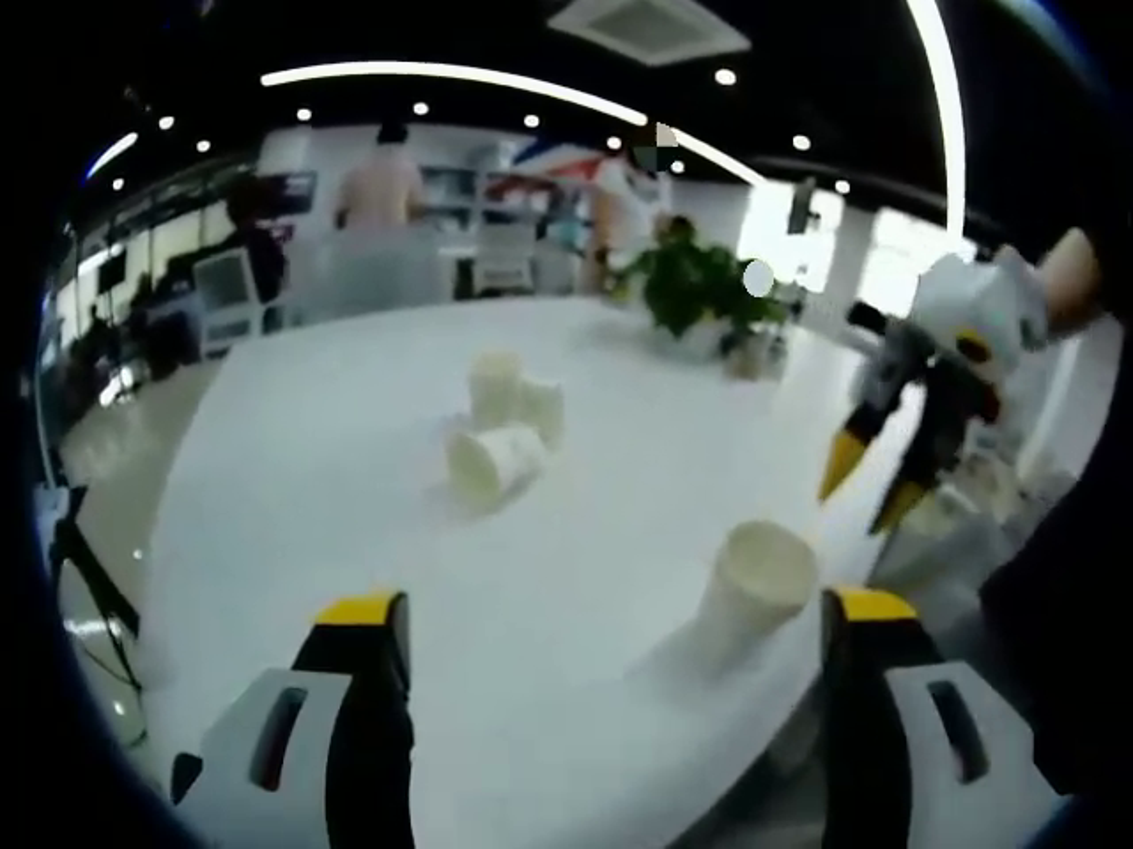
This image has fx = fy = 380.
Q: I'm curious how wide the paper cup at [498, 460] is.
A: 6.7 centimetres wide.
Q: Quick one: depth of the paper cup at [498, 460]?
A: 33.8 centimetres.
